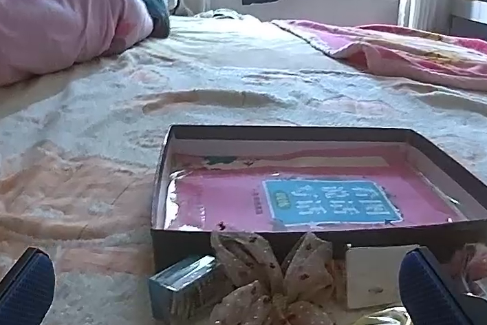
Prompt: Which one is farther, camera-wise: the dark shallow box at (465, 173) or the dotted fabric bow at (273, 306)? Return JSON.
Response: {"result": "dark shallow box"}

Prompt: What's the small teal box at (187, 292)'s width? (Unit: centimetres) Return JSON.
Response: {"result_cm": 5.1}

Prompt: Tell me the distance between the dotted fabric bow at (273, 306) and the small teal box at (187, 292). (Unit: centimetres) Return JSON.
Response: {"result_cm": 5.1}

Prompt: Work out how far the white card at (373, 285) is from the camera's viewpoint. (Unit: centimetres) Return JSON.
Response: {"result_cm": 26.0}

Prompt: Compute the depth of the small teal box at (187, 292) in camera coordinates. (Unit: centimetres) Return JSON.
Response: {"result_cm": 23.3}

